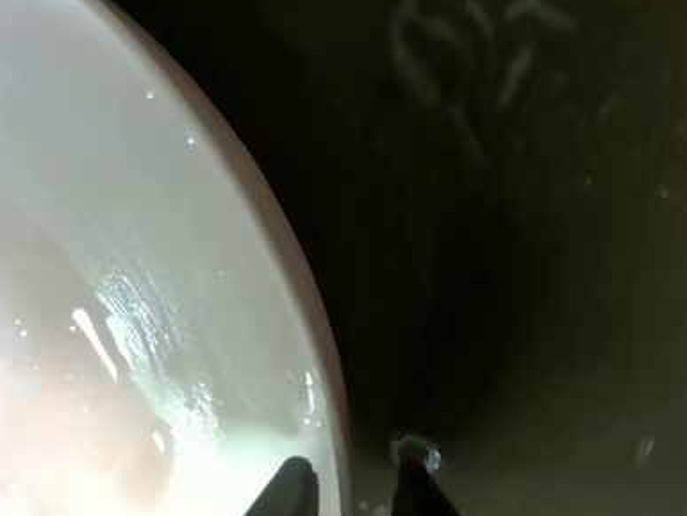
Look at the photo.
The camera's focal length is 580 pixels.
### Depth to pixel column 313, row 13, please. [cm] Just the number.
8.8

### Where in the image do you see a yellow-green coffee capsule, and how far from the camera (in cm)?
Not in view.

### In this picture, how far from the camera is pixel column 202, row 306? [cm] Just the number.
11.1

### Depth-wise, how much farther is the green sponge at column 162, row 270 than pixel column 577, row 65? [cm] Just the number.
No green sponge in view.

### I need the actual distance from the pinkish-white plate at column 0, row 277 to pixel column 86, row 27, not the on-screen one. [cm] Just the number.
6.4

